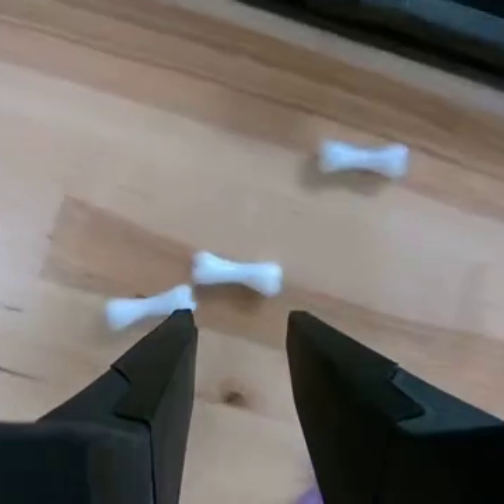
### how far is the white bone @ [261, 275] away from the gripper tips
2.3 cm

